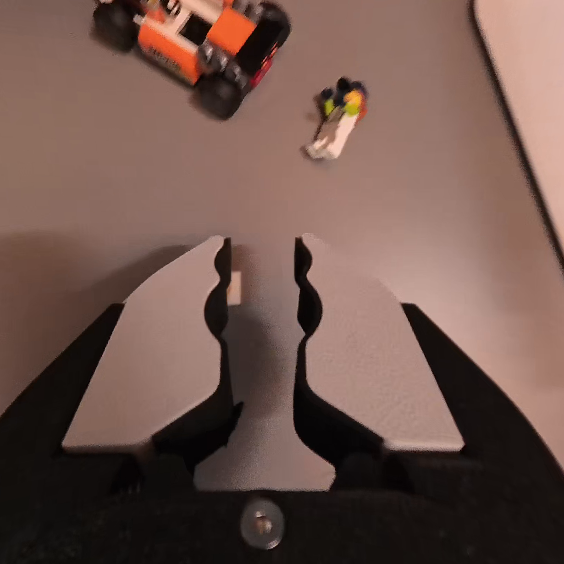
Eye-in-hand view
The straight-line distance between the orange-and-white toy car @ (185, 24) and pixel (400, 270) is 171mm.
As far as I can tell, the orange-and-white toy car @ (185, 24) is 186mm from the camera.
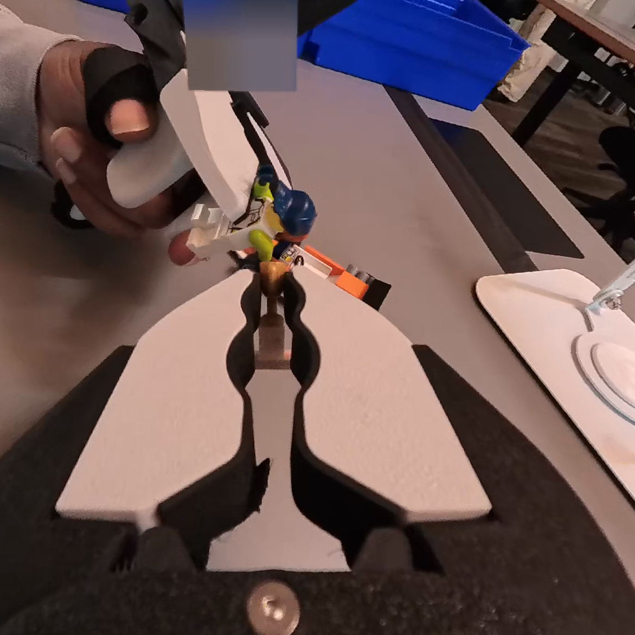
The straight-line distance between the small gold trophy @ (273, 277) and pixel (11, 87) is 199mm.
As far as I can tell, pixel (420, 339) is 314mm from the camera.
